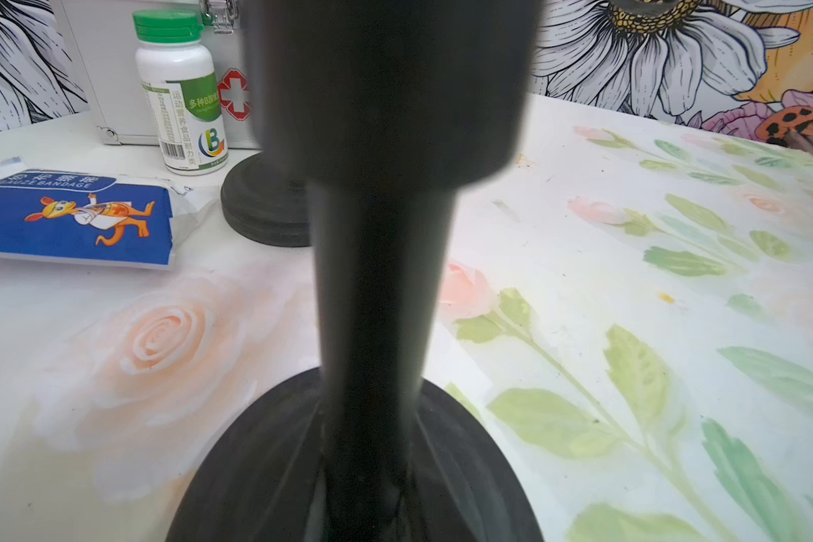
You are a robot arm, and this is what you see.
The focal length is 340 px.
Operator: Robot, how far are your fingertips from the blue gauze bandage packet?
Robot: 0.193 metres
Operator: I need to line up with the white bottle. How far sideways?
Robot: 0.134 metres to the left
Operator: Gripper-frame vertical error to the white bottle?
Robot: 0.073 metres up
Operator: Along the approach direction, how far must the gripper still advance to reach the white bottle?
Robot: 0.200 metres
